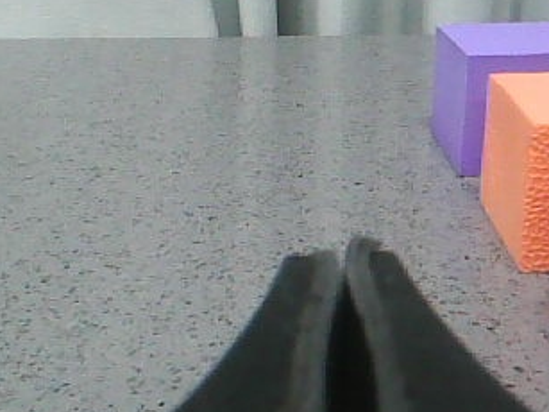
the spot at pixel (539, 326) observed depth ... 299 mm.
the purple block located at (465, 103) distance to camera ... 397 mm.
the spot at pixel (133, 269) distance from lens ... 341 mm.
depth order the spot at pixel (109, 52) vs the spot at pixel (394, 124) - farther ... The spot at pixel (109, 52).
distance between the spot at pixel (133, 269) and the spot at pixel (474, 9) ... 415 mm.
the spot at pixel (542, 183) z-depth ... 315 mm.
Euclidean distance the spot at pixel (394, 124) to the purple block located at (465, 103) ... 84 mm.
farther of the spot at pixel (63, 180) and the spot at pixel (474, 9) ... The spot at pixel (474, 9).
